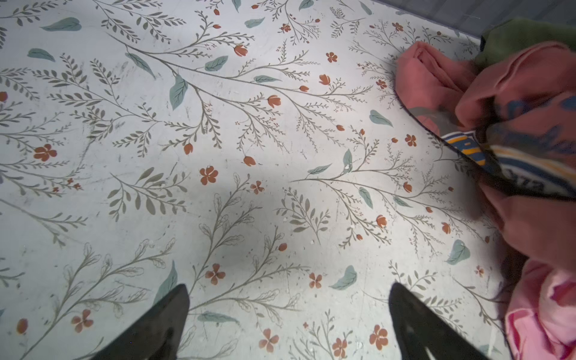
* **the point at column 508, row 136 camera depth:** 7.7 inches
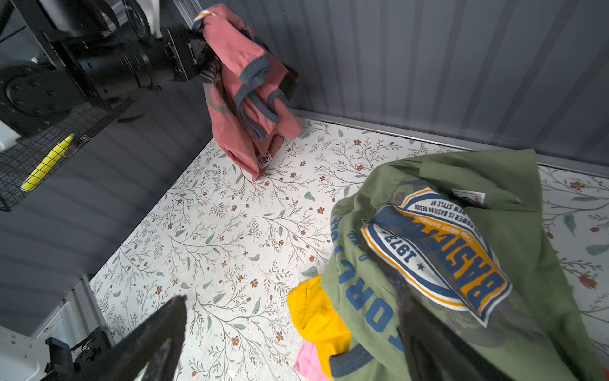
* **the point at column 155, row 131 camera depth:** 25.9 inches
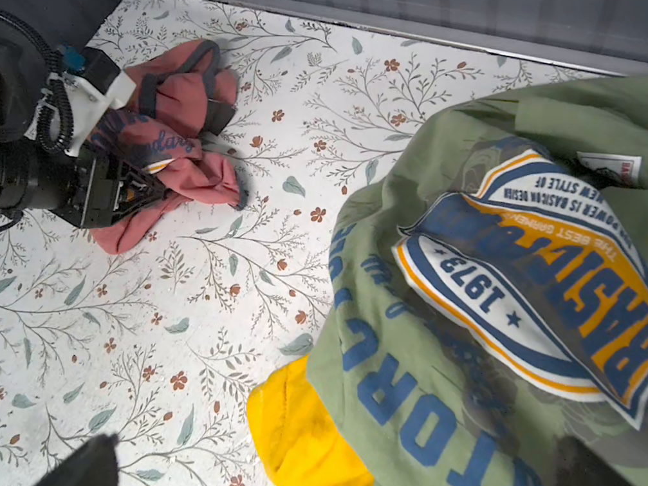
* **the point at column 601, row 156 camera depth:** 11.1 inches
